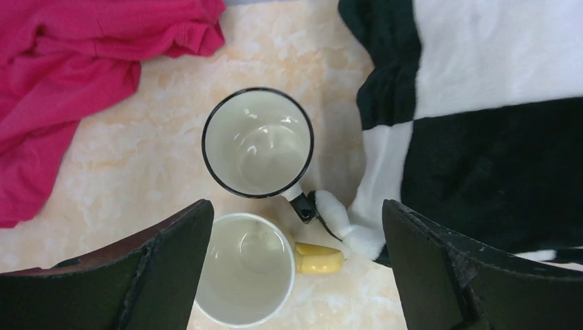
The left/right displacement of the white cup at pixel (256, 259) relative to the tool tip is 0.04 meters left.
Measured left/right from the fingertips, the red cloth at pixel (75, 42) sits 0.22 meters left.
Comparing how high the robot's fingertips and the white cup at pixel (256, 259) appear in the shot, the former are higher.
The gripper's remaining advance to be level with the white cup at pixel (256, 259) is 0.04 meters.
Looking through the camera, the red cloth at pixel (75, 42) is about 0.30 meters away.
